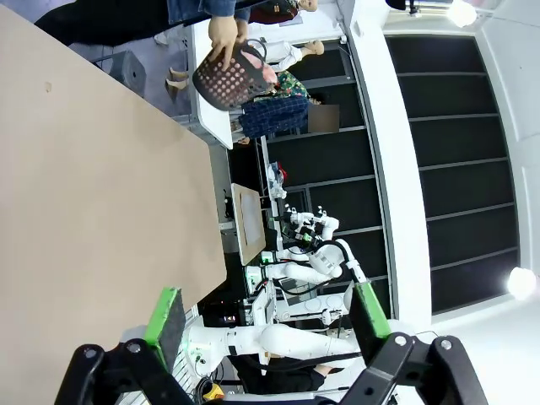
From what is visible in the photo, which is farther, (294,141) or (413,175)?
(294,141)

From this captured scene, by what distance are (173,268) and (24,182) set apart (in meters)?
0.513

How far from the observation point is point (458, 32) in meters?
3.853

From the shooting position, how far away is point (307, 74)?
449.2 centimetres

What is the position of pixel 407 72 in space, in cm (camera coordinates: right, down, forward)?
(215.4, -208.1, 410.0)

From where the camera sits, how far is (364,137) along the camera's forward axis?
4546 mm

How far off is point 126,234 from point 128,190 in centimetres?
10.2

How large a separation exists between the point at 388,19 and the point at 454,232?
3.416m

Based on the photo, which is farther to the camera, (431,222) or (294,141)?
(294,141)

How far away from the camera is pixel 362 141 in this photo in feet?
14.948

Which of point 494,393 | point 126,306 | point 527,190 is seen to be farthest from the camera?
point 527,190

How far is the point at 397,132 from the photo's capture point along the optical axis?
407.8 centimetres

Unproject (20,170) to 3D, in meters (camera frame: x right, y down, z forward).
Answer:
(-0.348, -0.051, 0.327)

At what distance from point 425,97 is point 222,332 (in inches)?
176.86

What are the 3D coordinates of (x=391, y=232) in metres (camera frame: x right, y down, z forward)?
(1.751, 0.359, 4.120)

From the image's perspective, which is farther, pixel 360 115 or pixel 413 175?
pixel 360 115

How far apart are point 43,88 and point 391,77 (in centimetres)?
466.4

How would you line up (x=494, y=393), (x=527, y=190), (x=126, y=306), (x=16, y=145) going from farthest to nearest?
(x=527, y=190)
(x=494, y=393)
(x=126, y=306)
(x=16, y=145)

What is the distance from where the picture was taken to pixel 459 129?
13.053 feet

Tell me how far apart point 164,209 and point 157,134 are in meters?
0.212

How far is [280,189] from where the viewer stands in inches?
183.92

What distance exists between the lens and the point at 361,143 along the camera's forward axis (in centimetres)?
456.2

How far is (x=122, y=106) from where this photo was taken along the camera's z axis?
2.062 feet
